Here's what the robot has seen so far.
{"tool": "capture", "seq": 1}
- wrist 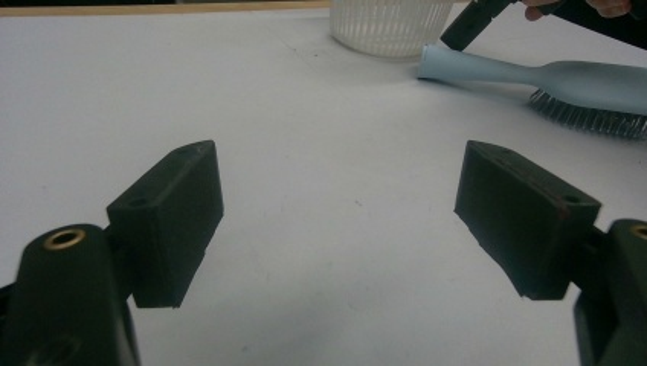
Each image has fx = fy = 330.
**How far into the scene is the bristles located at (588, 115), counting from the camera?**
28.8 centimeters

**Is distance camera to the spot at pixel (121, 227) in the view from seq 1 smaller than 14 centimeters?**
yes

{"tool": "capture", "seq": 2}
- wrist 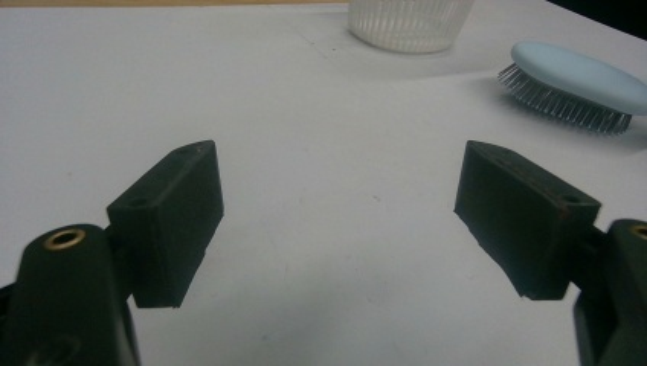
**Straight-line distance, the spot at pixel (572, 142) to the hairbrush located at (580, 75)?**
5.8 centimeters

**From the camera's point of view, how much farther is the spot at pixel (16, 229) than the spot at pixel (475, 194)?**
3.9 centimeters

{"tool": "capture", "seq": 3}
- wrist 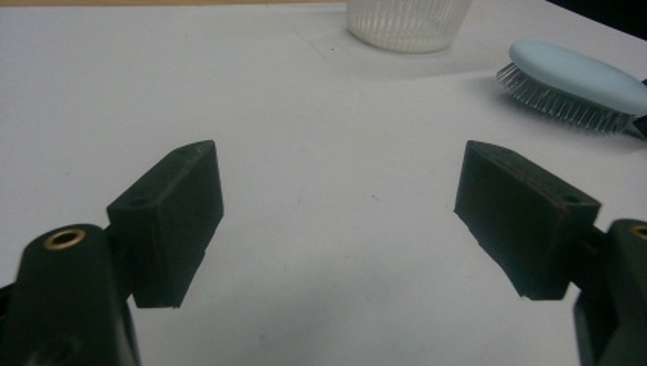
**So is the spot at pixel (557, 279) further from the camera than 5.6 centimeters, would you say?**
yes

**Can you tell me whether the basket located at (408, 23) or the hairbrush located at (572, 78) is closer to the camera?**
the hairbrush

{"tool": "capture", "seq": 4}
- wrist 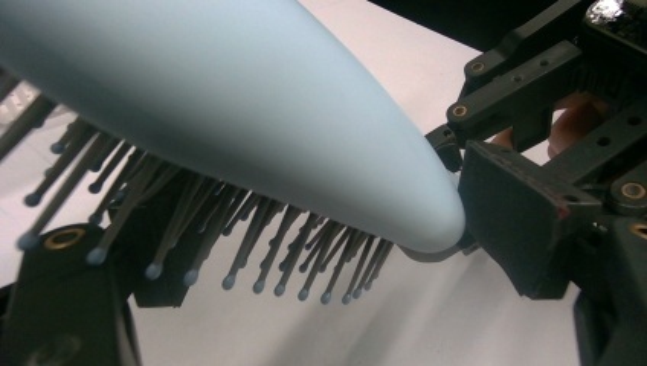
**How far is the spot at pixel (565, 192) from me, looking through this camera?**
8.2 centimeters

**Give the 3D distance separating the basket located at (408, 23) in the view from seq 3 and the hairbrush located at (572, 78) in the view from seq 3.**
14.8 centimeters

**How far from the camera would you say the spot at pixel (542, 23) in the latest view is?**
11.9 centimeters

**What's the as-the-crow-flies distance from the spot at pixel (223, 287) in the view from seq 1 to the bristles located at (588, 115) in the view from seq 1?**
33.0 centimeters

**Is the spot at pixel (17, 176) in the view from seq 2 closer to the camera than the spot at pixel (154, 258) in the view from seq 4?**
no

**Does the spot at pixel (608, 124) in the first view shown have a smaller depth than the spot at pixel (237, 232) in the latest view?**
no

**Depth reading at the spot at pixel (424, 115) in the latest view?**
30.2 centimeters

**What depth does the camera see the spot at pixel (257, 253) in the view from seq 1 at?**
15.0 centimeters

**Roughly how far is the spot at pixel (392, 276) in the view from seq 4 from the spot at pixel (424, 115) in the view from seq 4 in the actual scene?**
17.5 centimeters

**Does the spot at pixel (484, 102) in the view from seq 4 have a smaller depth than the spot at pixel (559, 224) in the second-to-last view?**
no

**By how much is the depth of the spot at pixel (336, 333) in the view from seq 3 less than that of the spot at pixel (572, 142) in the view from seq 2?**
13.5 centimeters

